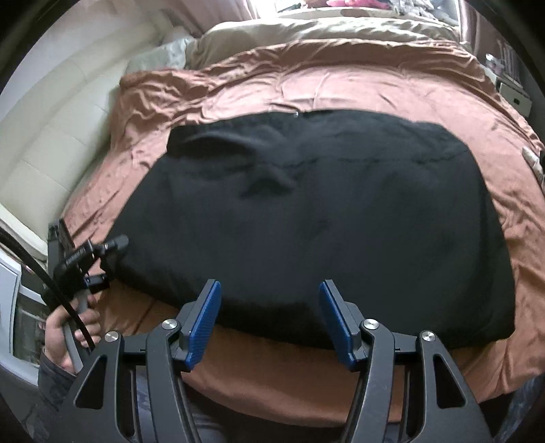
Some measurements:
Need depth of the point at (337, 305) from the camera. 8.5cm
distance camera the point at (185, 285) 19.8cm
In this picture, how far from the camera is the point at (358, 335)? 6.6cm
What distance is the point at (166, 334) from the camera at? 6.3cm
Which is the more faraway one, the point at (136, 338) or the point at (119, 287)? the point at (119, 287)
